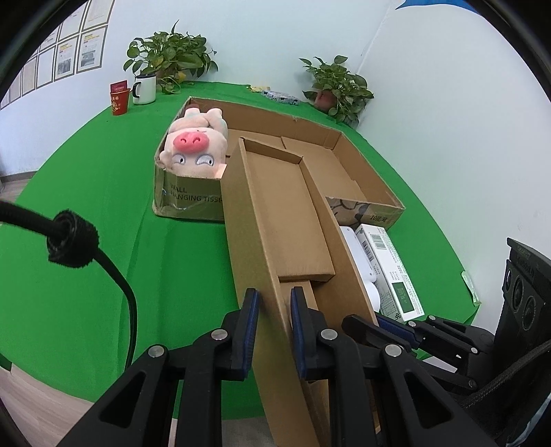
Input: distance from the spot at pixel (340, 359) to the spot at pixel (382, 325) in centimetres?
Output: 9.3 centimeters.
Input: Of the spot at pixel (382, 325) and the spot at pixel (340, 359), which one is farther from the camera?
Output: The spot at pixel (382, 325).
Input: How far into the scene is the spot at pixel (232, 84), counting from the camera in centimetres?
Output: 100.7 centimeters.
